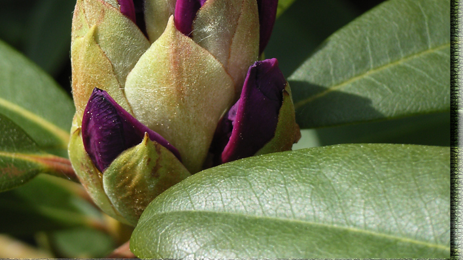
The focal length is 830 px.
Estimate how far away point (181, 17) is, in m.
0.133
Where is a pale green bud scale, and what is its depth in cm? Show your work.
Location: (180, 93)
Endpoints: (169, 17), (201, 168)
Apparent size = sqrt((201 - 169)^2 + (168 - 17)^2) = 154 px
Real size ≈ 2.5 cm
Distance = focal length * real size / apparent size = 830 * 2.5 / 154 = 13.5 cm
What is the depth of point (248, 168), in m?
0.129
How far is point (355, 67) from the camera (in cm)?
16.1
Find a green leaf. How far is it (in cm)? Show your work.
Location: (308, 207)
Endpoints: (138, 223), (449, 194)
Apparent size = sqrt((449 - 138)^2 + (223 - 194)^2) = 312 px
Real size ≈ 4.7 cm
Distance = focal length * real size / apparent size = 830 * 4.7 / 312 = 12.5 cm
